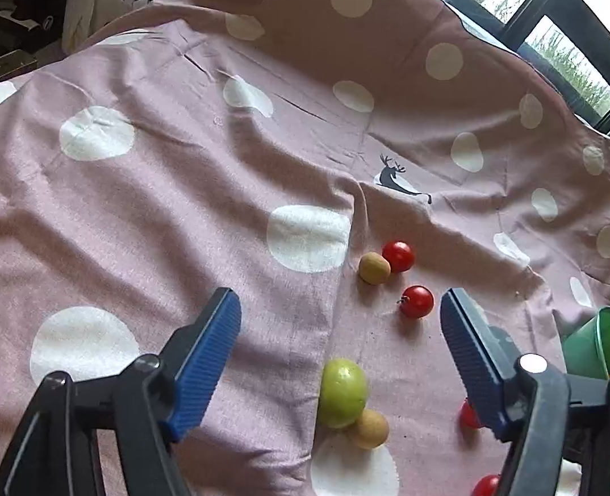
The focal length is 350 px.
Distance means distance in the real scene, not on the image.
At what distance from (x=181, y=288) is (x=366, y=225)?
16.9cm

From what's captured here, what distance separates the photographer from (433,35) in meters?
0.461

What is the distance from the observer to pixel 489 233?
42.2 cm

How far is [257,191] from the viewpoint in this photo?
0.895 ft

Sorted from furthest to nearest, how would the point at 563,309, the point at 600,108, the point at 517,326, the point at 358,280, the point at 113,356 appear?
the point at 600,108
the point at 563,309
the point at 517,326
the point at 358,280
the point at 113,356

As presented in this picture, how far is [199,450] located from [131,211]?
160 millimetres

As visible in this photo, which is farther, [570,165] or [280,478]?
[570,165]

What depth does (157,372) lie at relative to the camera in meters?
0.076

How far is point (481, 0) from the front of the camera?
2.967 ft

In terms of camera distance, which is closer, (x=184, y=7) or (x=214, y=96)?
(x=214, y=96)

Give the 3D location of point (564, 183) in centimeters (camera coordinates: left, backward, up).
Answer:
(-49.8, -52.9, 11.2)

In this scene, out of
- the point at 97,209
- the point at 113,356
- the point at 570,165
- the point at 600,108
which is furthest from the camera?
the point at 600,108

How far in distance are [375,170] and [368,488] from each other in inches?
12.74

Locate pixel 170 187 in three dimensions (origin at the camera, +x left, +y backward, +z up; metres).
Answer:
(0.103, -0.249, 0.043)

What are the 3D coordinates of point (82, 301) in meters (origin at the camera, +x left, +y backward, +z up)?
(0.134, -0.178, -0.036)

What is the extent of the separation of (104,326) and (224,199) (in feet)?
0.427

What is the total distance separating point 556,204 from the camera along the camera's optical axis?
52.1cm

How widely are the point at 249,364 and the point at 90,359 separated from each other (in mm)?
93

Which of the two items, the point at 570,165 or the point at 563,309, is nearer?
the point at 563,309

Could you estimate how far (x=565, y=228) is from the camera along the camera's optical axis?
20.54 inches

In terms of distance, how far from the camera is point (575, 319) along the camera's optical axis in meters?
0.358

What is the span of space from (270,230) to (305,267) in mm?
39

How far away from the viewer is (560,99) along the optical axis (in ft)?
1.697
